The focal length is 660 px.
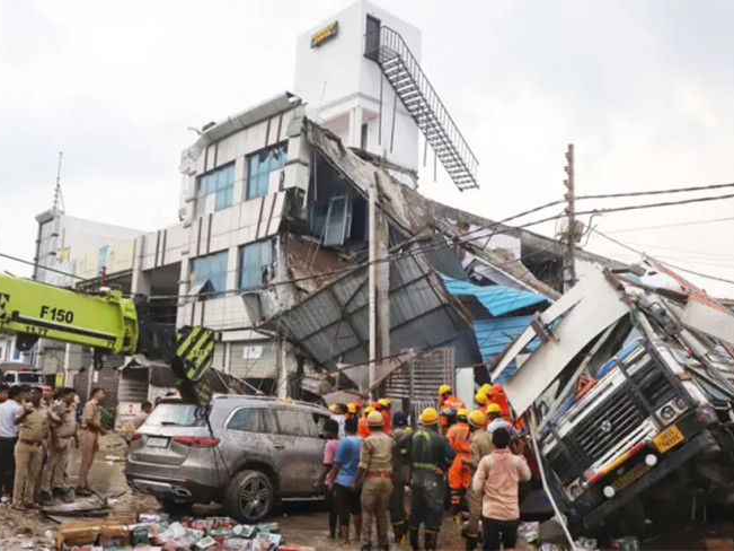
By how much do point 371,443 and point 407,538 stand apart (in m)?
1.65

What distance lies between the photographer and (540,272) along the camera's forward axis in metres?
29.6

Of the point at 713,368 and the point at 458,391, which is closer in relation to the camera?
the point at 713,368

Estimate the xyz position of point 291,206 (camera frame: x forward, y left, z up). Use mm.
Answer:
(19708, 2250, 2073)

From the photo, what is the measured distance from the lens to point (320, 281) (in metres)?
19.6

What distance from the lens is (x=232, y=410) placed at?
8.78 metres

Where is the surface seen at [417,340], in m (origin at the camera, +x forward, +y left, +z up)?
(17.25, -1.34, -1.70)

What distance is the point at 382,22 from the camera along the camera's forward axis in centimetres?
2699

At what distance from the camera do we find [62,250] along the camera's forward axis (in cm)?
3431

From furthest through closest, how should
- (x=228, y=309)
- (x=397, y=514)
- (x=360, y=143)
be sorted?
1. (x=360, y=143)
2. (x=228, y=309)
3. (x=397, y=514)

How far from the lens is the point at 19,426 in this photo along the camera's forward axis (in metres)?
9.39

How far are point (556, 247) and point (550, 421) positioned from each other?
20.9m

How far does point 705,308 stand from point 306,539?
5371 mm

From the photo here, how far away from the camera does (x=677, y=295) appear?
24.4 ft

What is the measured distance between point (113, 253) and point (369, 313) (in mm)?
14748

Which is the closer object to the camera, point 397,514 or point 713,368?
point 713,368

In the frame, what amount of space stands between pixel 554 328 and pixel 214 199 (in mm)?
17351

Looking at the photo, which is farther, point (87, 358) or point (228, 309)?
point (87, 358)

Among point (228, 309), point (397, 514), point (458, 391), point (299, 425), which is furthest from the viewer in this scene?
point (228, 309)

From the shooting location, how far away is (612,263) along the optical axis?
30886 millimetres

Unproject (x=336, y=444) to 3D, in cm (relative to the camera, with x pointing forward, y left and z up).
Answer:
(835, 38, -213)

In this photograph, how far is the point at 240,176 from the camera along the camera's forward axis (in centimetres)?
2166

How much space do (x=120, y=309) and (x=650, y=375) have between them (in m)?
5.66
